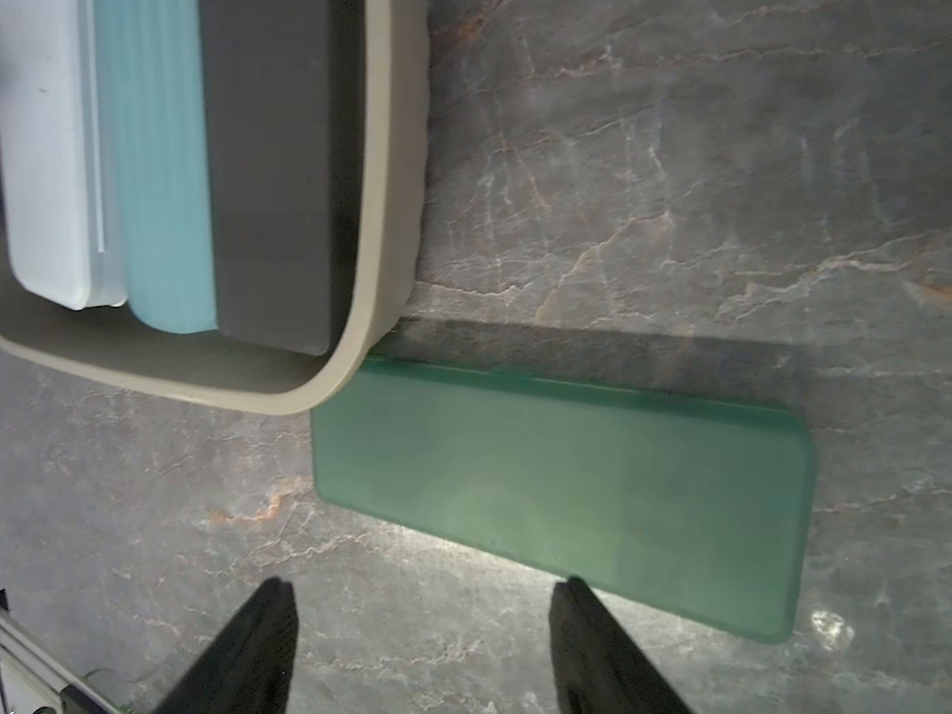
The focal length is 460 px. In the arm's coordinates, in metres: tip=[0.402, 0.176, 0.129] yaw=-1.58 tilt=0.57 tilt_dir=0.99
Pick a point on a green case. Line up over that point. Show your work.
Green case: at (648, 492)
Spot straight below the gripper: (531, 459)
Error right in the image ≈ 0.039 m
Error up in the image ≈ -0.004 m
Image right, in the arm's axes = (cos(yaw), sin(yaw)) = (cos(-1.58), sin(-1.58)) = (-0.009, -1.000)
Image up, in the arm's axes = (-sin(yaw), cos(yaw)) = (1.000, -0.009)
Move = error right × image right + error up × image up = 0.039 × (-0.009, -1.000) + (-0.004) × (1.000, -0.009) = (-0.004, -0.039) m
Target = tip + move = (0.402, 0.176) + (-0.004, -0.039) = (0.398, 0.137) m
Length of the move = √((-0.004)² + (-0.039)²) = 0.039 m
Lined up to begin with (within 0.02 m)? 0.039 ≥ 0.02, so no
